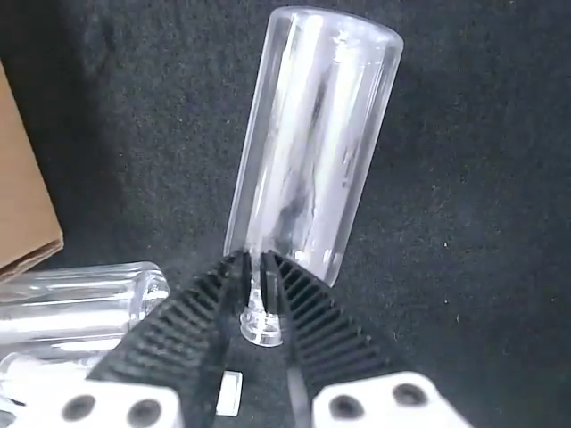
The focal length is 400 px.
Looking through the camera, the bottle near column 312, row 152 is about 132 millimetres away.
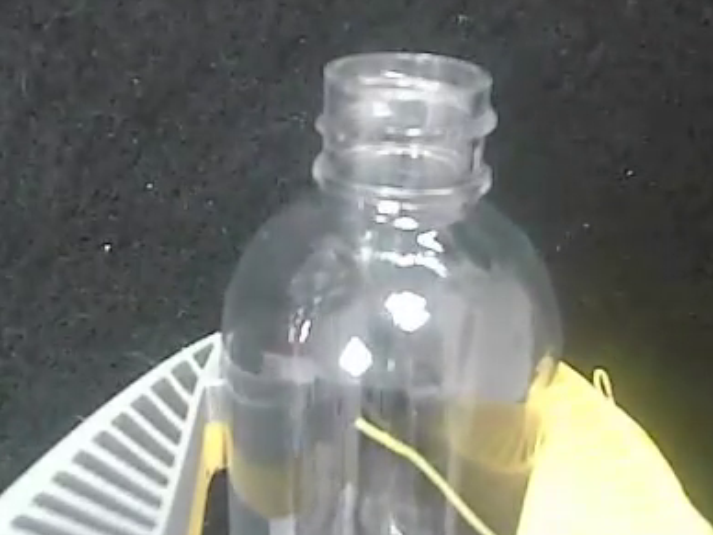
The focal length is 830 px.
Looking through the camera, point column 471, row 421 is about 103 millimetres away.
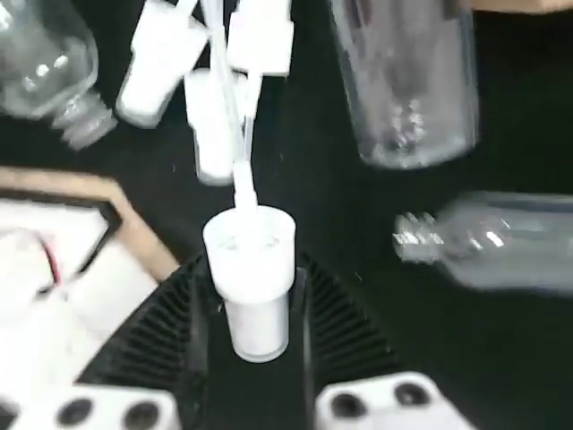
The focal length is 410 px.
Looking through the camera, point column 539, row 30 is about 157 millimetres away.
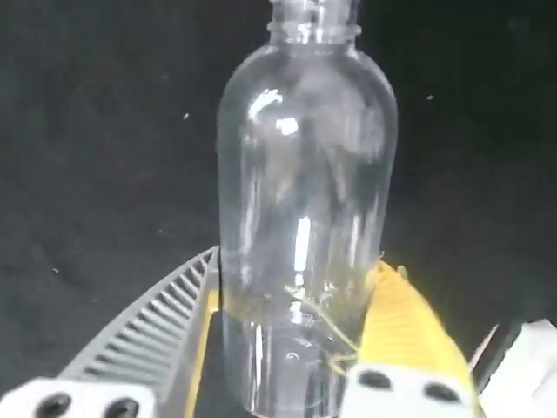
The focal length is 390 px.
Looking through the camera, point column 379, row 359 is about 84 millimetres away.
